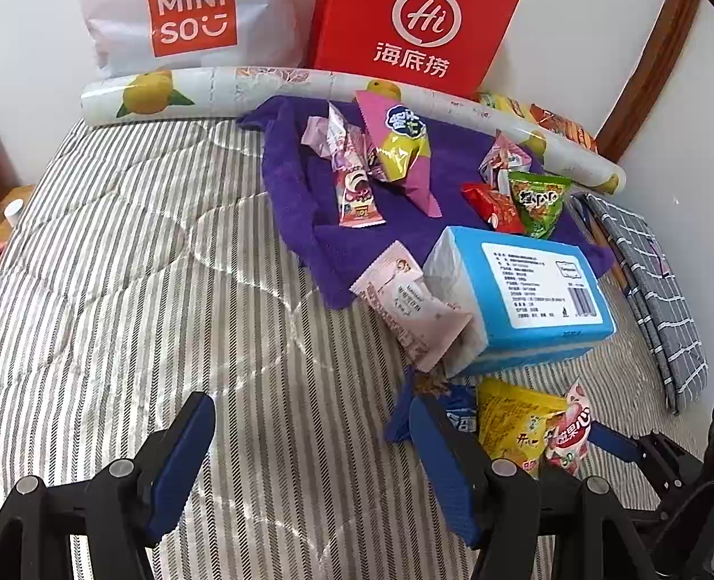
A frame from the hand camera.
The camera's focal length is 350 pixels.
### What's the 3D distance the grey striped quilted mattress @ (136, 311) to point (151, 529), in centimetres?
about 17 centimetres

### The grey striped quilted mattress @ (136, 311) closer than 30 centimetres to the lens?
yes

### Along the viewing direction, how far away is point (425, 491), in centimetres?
about 18 centimetres

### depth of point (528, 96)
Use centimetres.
about 54 centimetres

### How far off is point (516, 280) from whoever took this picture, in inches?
about 8 inches

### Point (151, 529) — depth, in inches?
about 2 inches

